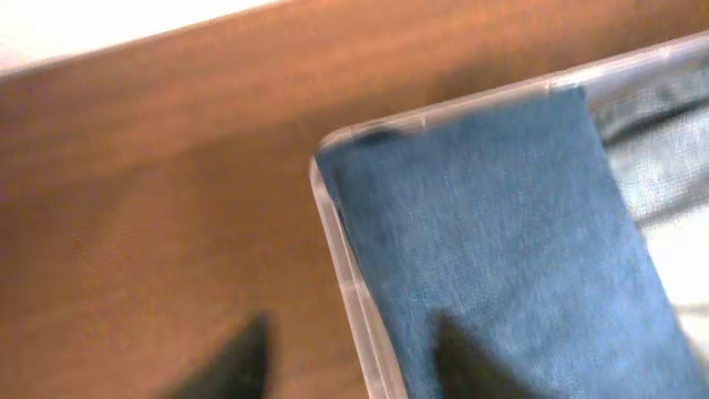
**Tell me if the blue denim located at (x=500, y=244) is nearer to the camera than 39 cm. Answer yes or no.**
Yes.

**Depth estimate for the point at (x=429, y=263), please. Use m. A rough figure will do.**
0.21 m.

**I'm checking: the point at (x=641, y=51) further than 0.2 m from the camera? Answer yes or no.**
Yes.

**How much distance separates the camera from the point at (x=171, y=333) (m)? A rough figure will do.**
0.32 m or so.

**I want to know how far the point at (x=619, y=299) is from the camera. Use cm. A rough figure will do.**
Somewhere near 20 cm.

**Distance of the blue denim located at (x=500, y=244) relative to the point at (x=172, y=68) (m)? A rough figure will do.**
It comes to 0.38 m.

